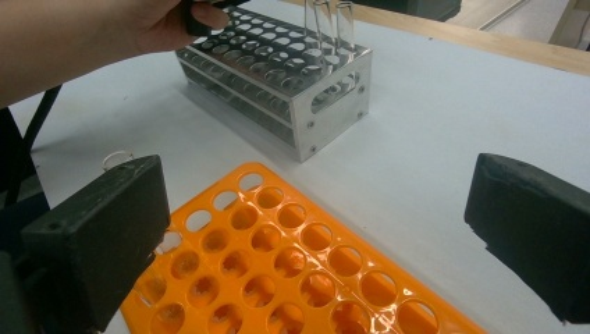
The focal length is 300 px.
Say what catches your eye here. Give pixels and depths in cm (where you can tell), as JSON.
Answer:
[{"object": "clear tube", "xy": [117, 160]}, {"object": "orange rack", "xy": [292, 265], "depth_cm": 17.5}]

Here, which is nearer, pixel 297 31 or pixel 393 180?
pixel 393 180

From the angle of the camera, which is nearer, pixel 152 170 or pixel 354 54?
pixel 152 170

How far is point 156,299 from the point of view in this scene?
0.170 metres

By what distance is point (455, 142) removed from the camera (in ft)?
0.935

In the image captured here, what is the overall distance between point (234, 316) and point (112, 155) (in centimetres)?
26.8

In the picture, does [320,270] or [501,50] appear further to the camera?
[501,50]

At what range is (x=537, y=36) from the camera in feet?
5.538

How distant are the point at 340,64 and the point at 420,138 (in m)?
0.108

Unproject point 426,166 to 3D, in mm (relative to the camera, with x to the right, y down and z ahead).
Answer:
(118, 0, 270)

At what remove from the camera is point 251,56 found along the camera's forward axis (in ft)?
0.988

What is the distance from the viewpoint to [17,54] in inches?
10.00

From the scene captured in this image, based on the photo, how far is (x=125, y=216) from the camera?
0.069m

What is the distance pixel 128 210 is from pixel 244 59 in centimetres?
26.0

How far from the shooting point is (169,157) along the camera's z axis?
1.061 ft

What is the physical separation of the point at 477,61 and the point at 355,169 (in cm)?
23.8

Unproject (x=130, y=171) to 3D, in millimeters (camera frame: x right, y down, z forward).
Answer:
(-42, 1, 77)

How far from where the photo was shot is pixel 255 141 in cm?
32.4
